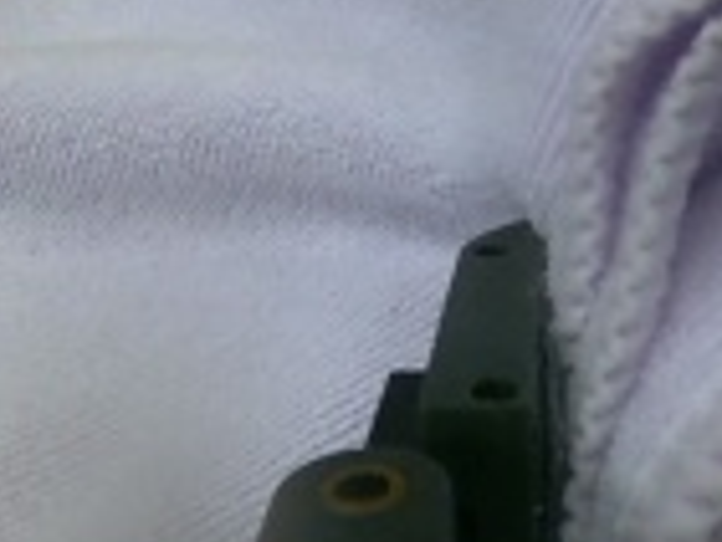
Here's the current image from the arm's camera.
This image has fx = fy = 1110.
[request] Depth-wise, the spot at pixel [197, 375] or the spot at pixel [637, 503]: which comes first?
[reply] the spot at pixel [637, 503]
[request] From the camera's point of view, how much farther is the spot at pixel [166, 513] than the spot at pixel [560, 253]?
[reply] The spot at pixel [166, 513] sits 3.7 centimetres further back.
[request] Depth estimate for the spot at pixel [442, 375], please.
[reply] The spot at pixel [442, 375] sits about 8.0 centimetres away.
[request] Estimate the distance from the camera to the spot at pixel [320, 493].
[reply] Somewhere near 7.2 centimetres.
